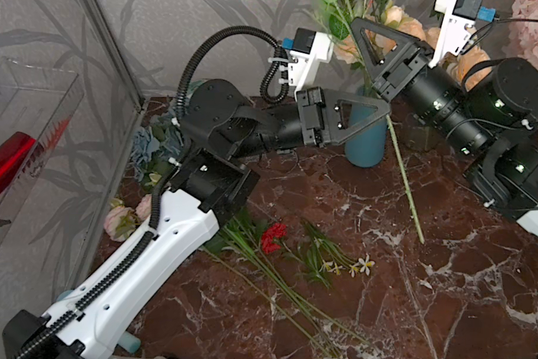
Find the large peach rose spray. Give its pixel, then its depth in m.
(394, 16), 0.562 m
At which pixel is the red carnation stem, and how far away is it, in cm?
(273, 235), 91.2 cm
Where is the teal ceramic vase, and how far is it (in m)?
(366, 148), 0.991 m
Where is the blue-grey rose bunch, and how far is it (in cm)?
(162, 139), 103.9 cm
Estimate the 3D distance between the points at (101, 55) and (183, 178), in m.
0.751
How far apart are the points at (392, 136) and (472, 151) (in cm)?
9.4
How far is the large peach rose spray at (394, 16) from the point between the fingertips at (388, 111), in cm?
13.3
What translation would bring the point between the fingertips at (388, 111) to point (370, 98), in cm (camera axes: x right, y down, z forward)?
-2.2, -1.5, -1.0
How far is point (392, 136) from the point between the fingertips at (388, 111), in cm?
3.1
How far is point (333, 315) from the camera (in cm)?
85.3
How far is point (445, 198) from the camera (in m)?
1.026
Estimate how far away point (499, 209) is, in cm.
46.3
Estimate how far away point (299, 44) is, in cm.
52.8
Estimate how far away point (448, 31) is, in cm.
47.0
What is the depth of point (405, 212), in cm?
100.7
